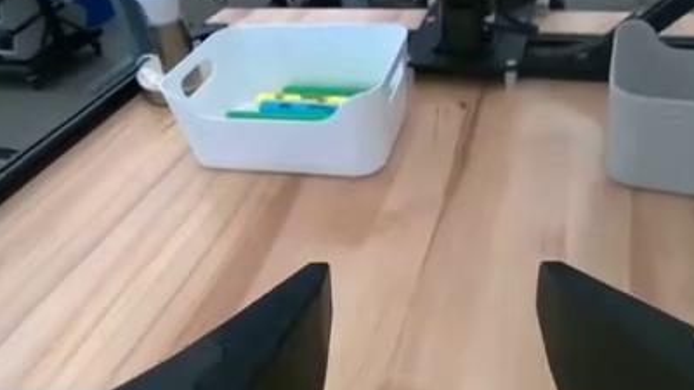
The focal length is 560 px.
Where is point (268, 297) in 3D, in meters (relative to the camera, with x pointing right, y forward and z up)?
(-0.012, 0.090, -0.016)

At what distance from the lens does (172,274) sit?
41.7cm

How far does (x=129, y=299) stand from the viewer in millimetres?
403

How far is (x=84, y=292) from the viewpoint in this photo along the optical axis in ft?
1.365

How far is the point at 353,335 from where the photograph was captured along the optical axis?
350mm

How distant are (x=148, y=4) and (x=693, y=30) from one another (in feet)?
1.938

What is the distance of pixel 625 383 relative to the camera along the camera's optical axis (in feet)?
0.237

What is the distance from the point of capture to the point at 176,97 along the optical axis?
47.6 cm

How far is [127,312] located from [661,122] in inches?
15.21

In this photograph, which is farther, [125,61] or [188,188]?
[125,61]

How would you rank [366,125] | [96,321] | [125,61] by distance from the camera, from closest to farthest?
1. [96,321]
2. [366,125]
3. [125,61]

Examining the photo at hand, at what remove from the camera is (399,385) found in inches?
12.48

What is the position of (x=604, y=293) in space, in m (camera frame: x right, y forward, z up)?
(0.041, 0.085, -0.016)

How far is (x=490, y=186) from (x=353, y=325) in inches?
6.60

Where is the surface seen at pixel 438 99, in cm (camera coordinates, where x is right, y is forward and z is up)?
(9.2, 56.1, 9.6)

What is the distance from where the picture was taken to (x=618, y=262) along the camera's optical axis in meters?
0.362

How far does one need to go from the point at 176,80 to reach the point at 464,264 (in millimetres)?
295

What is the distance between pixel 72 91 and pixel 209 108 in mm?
2493

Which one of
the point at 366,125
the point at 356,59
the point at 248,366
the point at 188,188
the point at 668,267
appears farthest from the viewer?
the point at 356,59

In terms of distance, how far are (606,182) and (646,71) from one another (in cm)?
12.0

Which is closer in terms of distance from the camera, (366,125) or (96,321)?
(96,321)

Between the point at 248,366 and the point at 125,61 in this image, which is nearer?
the point at 248,366

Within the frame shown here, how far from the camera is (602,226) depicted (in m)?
0.391
